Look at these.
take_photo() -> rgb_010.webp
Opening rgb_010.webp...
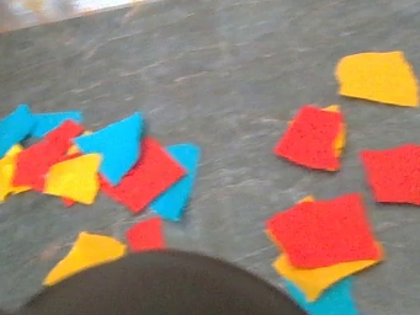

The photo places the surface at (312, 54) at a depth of 45.9 cm.
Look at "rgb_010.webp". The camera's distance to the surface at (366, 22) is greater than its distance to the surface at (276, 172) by 7.8 cm.
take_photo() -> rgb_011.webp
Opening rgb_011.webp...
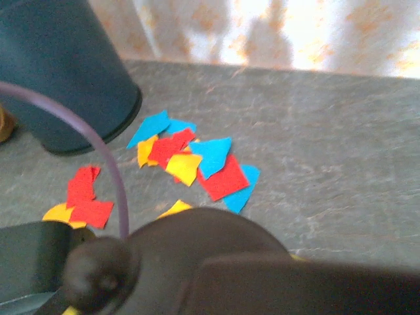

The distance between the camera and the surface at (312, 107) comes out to 43.0 cm.
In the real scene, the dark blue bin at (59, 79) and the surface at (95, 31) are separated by 9.9 cm, point to point.
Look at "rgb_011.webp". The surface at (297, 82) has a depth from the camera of 47.5 cm.
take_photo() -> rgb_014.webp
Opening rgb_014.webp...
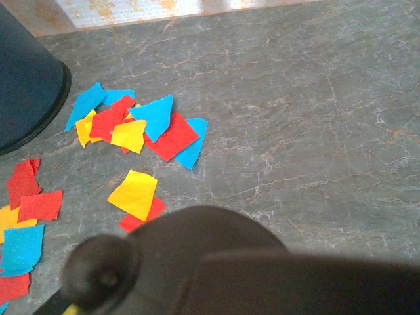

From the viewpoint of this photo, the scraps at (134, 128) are 37.9 cm away.
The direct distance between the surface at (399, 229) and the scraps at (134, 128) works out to 34.5 cm.
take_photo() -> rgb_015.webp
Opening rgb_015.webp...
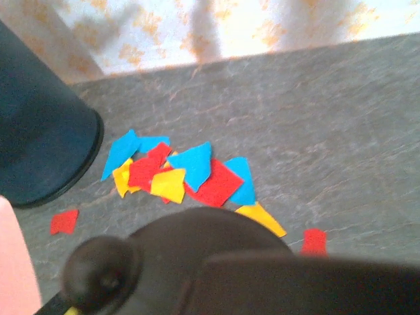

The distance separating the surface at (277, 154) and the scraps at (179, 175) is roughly 14.7 cm.
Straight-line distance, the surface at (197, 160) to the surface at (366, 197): 22.5 cm.
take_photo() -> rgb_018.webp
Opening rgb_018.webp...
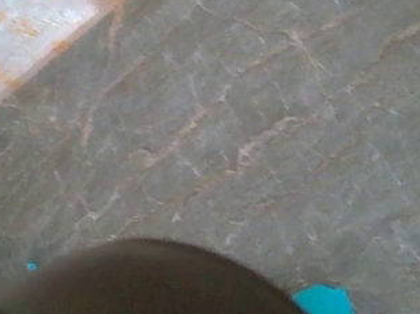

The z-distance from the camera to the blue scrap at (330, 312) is 22.1 cm.
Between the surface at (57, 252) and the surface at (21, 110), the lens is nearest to the surface at (57, 252).
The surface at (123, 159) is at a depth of 33.0 cm.
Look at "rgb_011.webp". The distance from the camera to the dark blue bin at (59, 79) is 38.1 cm.
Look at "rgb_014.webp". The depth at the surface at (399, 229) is 24.8 cm.
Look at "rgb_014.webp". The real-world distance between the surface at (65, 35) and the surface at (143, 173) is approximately 43.1 cm.
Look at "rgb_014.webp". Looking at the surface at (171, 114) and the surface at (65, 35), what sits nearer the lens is the surface at (171, 114).
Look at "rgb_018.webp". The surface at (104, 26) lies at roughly 37.8 cm from the camera.
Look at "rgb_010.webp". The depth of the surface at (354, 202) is 35.2 cm.
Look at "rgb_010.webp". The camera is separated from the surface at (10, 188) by 45.4 cm.
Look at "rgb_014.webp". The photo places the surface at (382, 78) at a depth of 32.9 cm.
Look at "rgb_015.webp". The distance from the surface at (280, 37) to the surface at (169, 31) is 20.5 cm.
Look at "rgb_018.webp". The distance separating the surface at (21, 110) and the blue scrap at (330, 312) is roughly 31.0 cm.
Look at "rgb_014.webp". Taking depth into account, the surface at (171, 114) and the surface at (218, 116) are 7.2 cm apart.
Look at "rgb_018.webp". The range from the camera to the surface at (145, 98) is 32.9 cm.
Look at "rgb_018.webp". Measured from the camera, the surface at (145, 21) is 34.7 cm away.
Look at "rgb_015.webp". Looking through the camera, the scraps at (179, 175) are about 39.2 cm away.
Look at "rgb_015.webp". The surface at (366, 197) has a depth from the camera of 30.5 cm.
